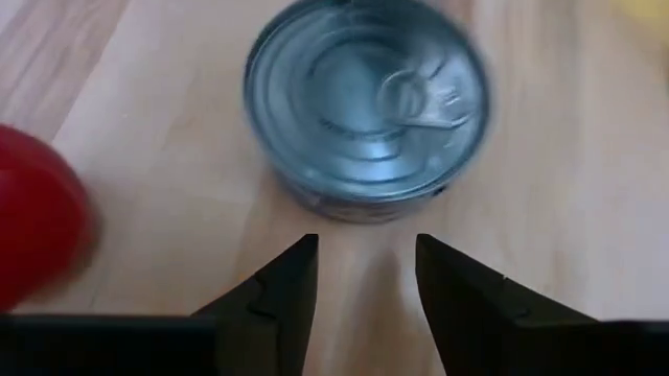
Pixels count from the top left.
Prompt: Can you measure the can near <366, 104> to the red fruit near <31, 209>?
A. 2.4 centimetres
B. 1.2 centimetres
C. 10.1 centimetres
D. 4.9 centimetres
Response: C.

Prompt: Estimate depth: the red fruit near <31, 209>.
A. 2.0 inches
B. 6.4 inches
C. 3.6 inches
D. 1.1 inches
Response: C.

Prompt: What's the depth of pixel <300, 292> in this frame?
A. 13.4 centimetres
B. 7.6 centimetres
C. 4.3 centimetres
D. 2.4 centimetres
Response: B.

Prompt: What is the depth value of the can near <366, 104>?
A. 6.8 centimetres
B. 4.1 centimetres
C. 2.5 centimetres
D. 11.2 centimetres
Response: D.

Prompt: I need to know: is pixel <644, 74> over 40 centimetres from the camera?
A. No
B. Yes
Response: A.

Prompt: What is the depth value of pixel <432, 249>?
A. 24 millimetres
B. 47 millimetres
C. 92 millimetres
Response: C.

